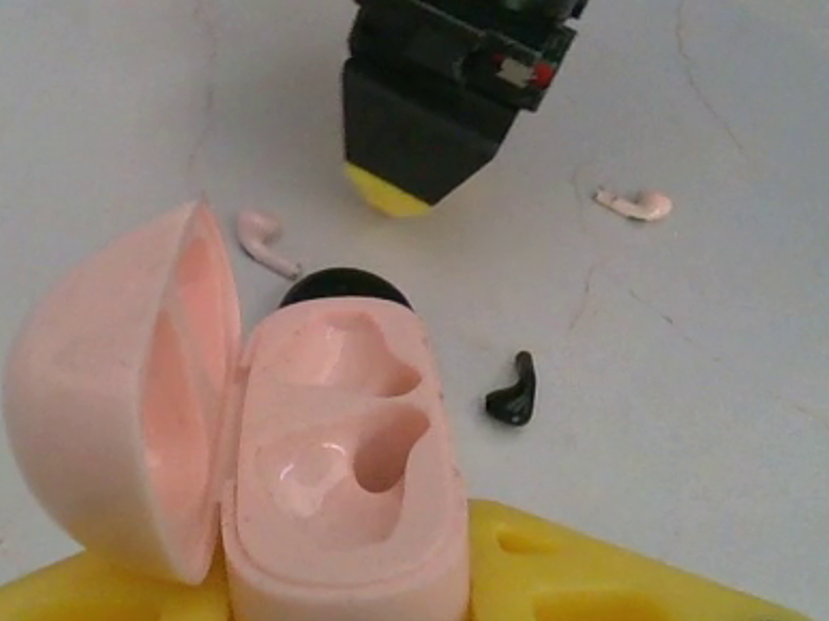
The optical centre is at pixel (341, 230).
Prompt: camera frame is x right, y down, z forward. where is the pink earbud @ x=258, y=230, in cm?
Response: [-3.2, 0.0, 32.1]

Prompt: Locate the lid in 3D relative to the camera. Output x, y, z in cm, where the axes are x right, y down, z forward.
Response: [-1.7, 1.0, 6.4]

